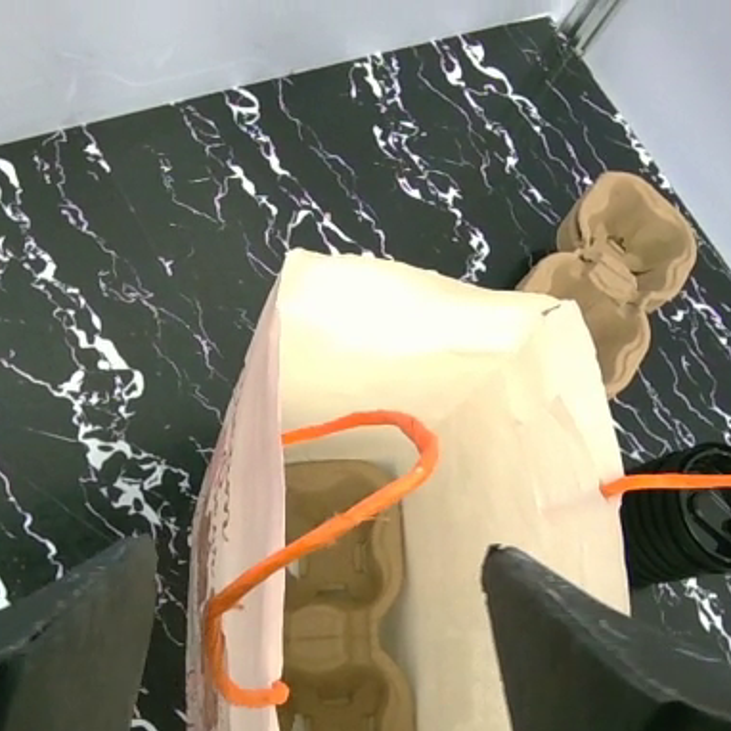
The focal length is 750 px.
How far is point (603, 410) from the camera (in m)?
0.273
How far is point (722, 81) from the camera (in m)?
0.713
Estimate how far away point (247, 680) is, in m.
0.222
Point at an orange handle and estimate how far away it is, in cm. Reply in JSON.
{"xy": [626, 487], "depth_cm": 25.7}
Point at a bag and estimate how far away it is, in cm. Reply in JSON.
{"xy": [358, 333], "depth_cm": 29.0}
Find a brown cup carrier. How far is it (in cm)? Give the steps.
Pixel: (626, 240)
Edges: (557, 240), (655, 307)
Apparent size = sqrt((655 - 557)**2 + (307 - 240)**2) = 119 px
True size ~ 9.4 cm
Distance = focal length * true size / apparent size = 750 * 9.4 / 119 = 59.2 cm
